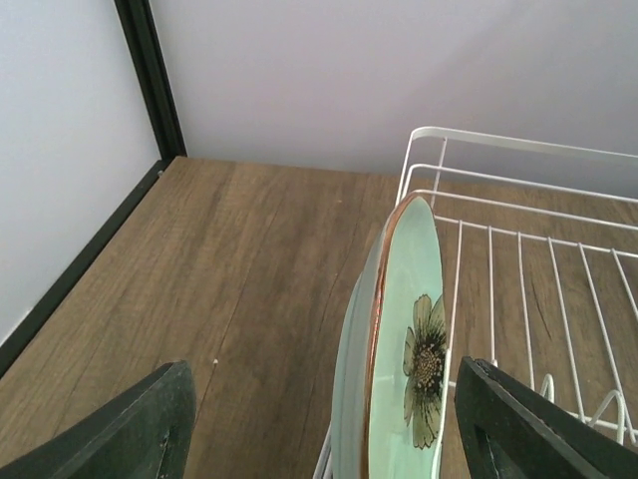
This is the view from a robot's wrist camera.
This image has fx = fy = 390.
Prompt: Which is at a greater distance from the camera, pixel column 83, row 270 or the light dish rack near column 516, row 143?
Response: pixel column 83, row 270

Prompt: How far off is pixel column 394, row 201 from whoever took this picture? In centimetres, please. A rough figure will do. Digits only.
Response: 49

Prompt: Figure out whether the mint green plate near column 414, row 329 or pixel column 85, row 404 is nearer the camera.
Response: mint green plate near column 414, row 329

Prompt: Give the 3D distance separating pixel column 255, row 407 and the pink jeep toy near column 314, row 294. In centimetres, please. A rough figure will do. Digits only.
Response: Not in view.

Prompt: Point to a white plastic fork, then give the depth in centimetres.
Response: Not in this picture.

